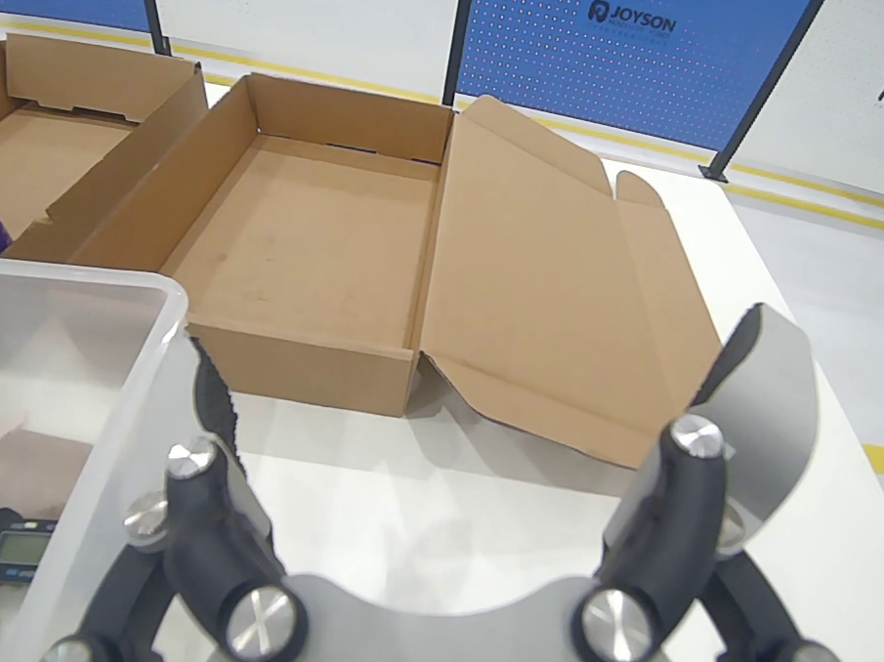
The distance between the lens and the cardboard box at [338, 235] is 0.416 m.
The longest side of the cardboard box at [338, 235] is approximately 0.482 m.
